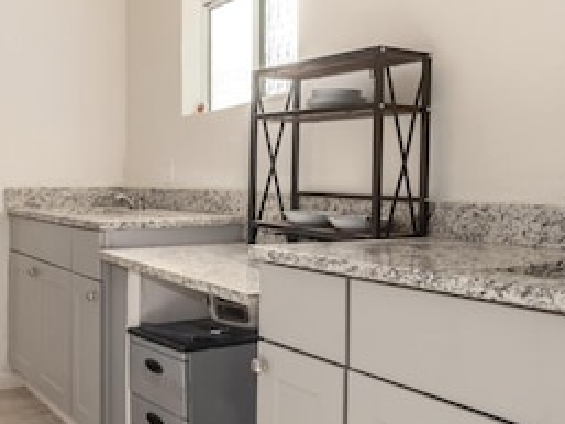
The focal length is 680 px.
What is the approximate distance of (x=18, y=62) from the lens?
3.30m

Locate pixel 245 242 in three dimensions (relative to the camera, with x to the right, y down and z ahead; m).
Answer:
(-0.15, 0.12, 2.65)

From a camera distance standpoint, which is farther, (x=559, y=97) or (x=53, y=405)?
(x=53, y=405)

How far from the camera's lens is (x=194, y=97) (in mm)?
3172

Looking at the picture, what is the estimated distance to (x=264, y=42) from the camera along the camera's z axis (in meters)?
2.84

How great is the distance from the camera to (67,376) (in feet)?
8.63

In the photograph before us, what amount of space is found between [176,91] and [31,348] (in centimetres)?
136

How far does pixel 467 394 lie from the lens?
115 cm

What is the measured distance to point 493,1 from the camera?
5.84 feet

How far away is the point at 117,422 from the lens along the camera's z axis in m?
2.39

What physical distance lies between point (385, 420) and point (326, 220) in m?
0.82

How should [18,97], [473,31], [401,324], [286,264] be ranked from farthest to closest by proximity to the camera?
[18,97]
[473,31]
[286,264]
[401,324]

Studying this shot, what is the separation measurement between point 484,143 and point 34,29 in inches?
97.2

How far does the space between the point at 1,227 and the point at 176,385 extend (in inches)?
69.9

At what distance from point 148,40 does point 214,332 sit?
6.19 ft

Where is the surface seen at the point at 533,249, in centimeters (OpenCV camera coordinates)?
(57, 8, 166)

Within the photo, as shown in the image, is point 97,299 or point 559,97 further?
point 97,299

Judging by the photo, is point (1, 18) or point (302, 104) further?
point (1, 18)

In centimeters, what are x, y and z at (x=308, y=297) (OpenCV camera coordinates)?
(5, 18, 146)

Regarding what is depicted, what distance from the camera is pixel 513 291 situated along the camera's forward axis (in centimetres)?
107

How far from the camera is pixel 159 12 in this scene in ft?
10.9

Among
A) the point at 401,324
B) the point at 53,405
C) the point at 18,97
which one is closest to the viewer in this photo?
the point at 401,324

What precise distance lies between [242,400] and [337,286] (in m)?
0.80
